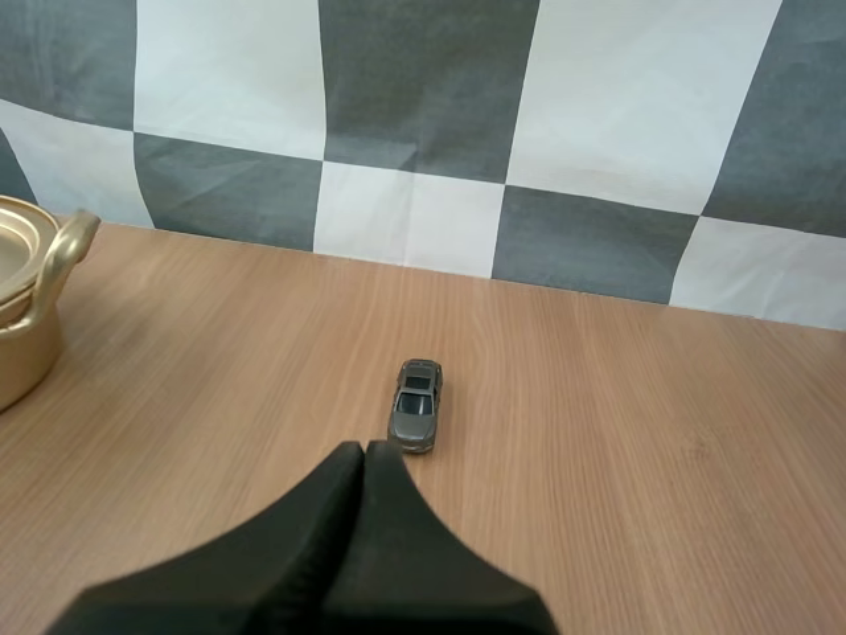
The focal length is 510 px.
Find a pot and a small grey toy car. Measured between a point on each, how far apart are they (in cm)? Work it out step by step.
Pot: pixel (36, 334), depth ≈ 27.0 cm
Small grey toy car: pixel (413, 426), depth ≈ 27.6 cm
Gap across the image ≈ 20.7 cm
Depth gap = 27.6 - 27.0 = 0.6 cm
Distance = sqrt(gap across the image^2 + depth gap^2) = sqrt(20.7^2 + 0.6^2) = 20.7 cm
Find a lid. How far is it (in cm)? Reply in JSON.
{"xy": [28, 228], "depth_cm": 29.9}
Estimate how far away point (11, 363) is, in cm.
25.9
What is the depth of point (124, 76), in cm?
41.3
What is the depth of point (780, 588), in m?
0.239
